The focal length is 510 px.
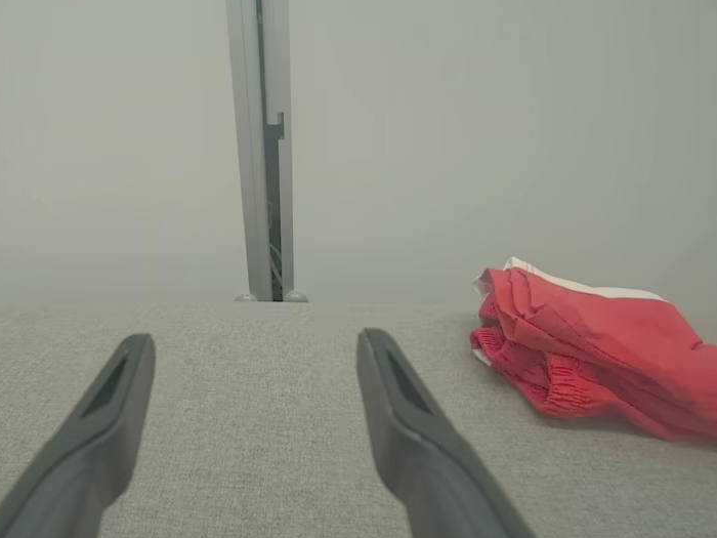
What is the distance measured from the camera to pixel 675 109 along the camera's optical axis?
0.694 m

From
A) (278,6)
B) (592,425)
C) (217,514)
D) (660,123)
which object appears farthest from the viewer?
(660,123)

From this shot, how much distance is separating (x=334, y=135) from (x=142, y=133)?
0.257m

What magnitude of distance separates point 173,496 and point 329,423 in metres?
0.097

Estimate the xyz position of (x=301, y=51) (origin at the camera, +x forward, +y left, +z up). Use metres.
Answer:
(0.639, 0.072, 0.267)

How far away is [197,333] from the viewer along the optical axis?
1.272 ft

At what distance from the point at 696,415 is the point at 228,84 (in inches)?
22.73

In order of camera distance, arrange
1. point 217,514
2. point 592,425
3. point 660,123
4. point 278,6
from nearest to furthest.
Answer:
1. point 217,514
2. point 592,425
3. point 278,6
4. point 660,123

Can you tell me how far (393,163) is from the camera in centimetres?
69.8

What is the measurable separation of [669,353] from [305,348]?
8.43 inches

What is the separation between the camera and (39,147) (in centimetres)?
64.7

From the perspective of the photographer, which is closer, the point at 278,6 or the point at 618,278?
the point at 278,6

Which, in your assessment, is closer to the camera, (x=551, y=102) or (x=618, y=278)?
(x=551, y=102)

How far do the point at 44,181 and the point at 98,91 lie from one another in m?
0.158

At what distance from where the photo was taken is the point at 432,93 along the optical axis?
668 millimetres

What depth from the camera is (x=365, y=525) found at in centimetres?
22.7

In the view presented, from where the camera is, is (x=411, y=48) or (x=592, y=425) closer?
(x=592, y=425)

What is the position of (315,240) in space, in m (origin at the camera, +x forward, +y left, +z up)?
(0.737, 0.063, 0.041)

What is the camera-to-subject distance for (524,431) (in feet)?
0.987

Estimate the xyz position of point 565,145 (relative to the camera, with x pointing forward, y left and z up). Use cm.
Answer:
(70.2, -24.9, 15.2)

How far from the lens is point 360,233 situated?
2.411 feet

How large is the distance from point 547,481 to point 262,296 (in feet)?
1.833

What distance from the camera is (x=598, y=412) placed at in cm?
30.5
